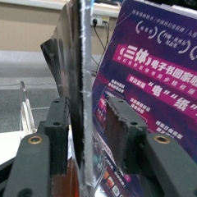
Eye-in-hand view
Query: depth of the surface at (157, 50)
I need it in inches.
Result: 8.6 inches from the camera.
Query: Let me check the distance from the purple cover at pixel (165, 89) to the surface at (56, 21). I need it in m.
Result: 1.349 metres or so.
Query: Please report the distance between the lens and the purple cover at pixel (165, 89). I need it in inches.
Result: Depth: 8.3 inches.
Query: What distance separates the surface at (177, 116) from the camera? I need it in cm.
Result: The camera is 20.1 centimetres from the surface at (177, 116).
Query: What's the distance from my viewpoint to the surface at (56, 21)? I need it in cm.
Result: Its depth is about 135.6 centimetres.
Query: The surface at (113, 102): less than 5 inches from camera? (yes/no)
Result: yes
